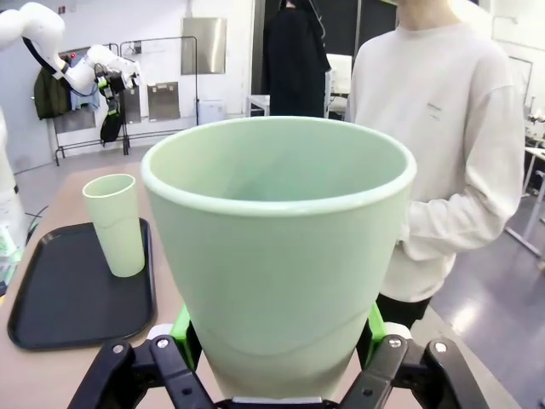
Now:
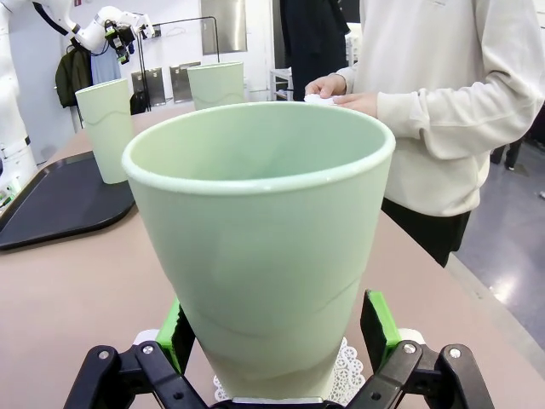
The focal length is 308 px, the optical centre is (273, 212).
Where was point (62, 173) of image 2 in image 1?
[63, 248]
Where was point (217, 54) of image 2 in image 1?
[195, 75]
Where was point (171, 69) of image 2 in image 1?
[148, 87]
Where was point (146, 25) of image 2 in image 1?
[136, 74]
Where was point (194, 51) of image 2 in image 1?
[172, 70]
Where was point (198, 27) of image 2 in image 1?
[179, 46]
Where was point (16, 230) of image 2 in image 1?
[35, 322]
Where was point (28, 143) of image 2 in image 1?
[17, 191]
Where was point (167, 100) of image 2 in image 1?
[142, 119]
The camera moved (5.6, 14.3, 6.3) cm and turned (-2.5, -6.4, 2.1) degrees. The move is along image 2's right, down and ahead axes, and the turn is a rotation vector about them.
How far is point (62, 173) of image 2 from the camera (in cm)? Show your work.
In image 1: (63, 248)
Lens distortion: too large to triangulate
Estimated depth ≈ 51.9 cm
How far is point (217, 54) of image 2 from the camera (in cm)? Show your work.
In image 1: (195, 75)
Lens distortion: too large to triangulate
Estimated depth ≈ 367.5 cm
